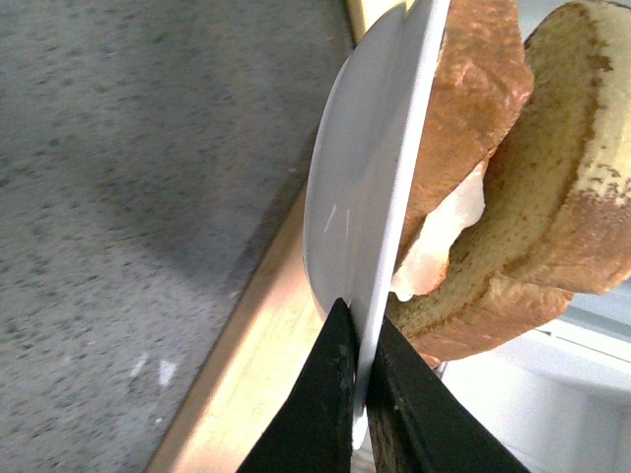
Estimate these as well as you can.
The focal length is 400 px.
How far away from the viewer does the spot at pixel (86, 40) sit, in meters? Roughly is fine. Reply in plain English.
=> The spot at pixel (86, 40) has a depth from the camera of 0.12 meters.
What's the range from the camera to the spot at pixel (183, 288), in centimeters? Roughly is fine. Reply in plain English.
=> The camera sees the spot at pixel (183, 288) at a depth of 19 centimeters.
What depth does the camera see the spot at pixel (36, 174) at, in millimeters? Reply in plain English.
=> The range from the camera to the spot at pixel (36, 174) is 118 millimeters.
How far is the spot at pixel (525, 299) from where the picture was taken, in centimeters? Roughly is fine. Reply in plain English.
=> In camera coordinates, the spot at pixel (525, 299) has a depth of 11 centimeters.
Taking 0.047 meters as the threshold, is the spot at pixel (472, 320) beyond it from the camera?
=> yes
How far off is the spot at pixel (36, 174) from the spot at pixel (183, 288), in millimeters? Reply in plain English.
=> As the crow flies, the spot at pixel (183, 288) to the spot at pixel (36, 174) is 83 millimeters.
